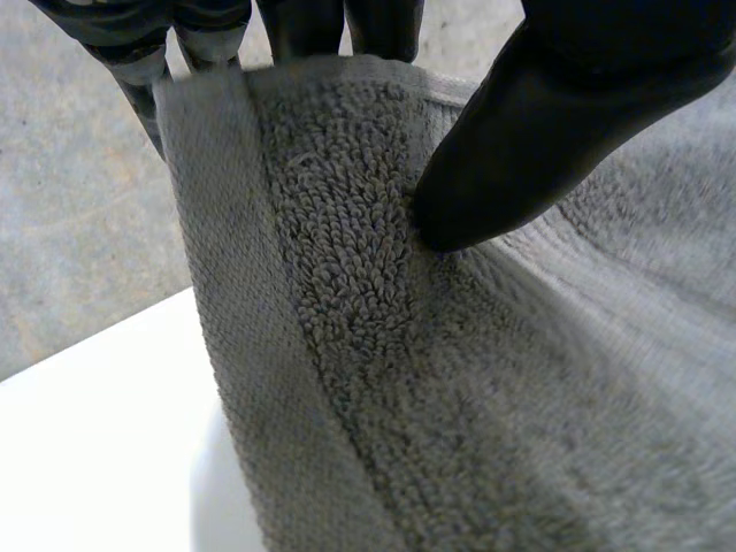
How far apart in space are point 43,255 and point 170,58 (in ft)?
0.816

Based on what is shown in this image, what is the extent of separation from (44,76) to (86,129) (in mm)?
57

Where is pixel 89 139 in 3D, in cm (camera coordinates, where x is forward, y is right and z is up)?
(46.5, -29.1, 14.6)

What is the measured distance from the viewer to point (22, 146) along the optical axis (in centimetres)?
44.3

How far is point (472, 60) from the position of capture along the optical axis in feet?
2.076

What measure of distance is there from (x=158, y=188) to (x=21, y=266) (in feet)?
0.517

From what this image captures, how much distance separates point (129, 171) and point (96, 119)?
0.059m

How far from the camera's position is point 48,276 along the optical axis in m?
0.474

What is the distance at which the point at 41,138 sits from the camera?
44.8 centimetres

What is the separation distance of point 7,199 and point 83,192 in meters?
0.066

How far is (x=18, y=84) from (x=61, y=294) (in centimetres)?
21.1

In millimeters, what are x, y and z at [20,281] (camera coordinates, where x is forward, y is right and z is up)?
(465, -363, -1)

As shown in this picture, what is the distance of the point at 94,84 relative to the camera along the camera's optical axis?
17.99 inches

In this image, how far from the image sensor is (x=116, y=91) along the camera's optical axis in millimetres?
466

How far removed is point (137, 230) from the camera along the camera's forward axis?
1.640 ft

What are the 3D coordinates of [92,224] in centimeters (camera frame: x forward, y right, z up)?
(48.1, -29.7, 5.9)

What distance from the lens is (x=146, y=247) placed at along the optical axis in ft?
1.664

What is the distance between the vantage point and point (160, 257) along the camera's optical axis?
0.515m
